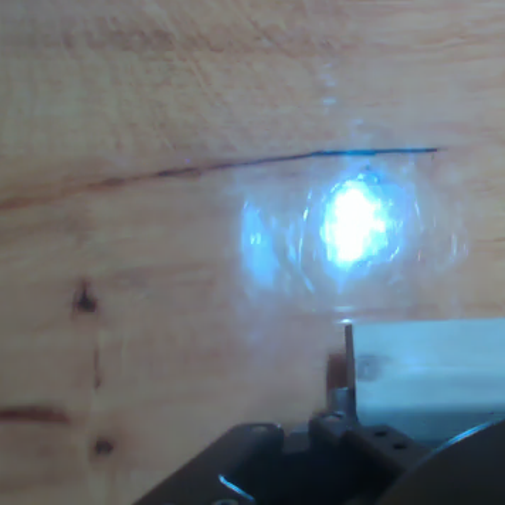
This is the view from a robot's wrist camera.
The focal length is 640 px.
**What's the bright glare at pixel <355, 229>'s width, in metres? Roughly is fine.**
0.04 metres

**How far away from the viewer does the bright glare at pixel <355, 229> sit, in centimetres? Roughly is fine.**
33 centimetres

